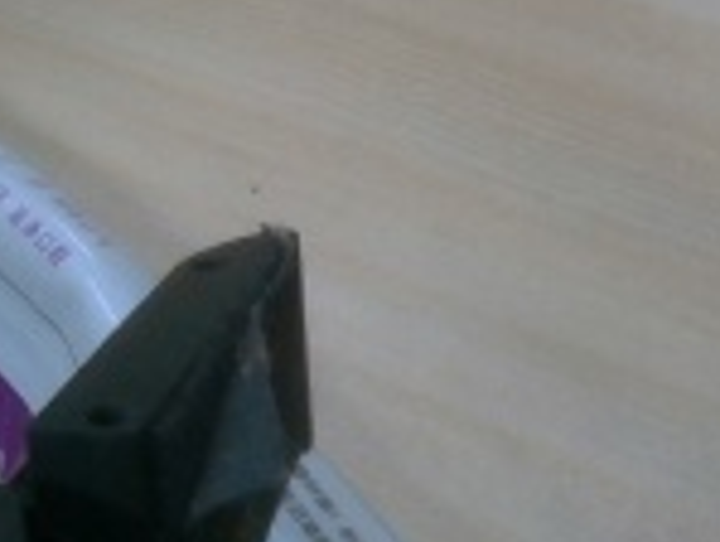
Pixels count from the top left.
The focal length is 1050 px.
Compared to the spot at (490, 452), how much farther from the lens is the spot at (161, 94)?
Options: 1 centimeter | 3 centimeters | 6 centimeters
6 centimeters
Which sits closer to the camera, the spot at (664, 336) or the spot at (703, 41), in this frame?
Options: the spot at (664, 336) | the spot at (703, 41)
the spot at (664, 336)
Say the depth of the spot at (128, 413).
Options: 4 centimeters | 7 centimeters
7 centimeters
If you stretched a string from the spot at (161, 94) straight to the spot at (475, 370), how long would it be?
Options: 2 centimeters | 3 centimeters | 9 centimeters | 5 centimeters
9 centimeters
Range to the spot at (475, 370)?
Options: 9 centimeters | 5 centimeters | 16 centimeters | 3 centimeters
16 centimeters
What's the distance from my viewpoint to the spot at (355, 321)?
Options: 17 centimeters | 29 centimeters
17 centimeters
